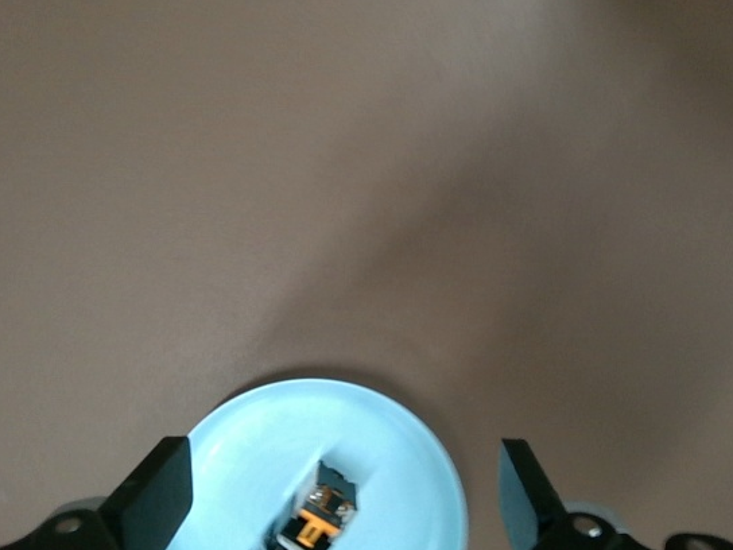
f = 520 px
Looking through the camera, the blue plate @ 408,480 is about 32.9 cm away.
The distance from the camera to the orange switch @ 313,521 comes out to 29.5 cm.
The distance from the camera to the spot at pixel 51,182 comes out to 31.5 cm.
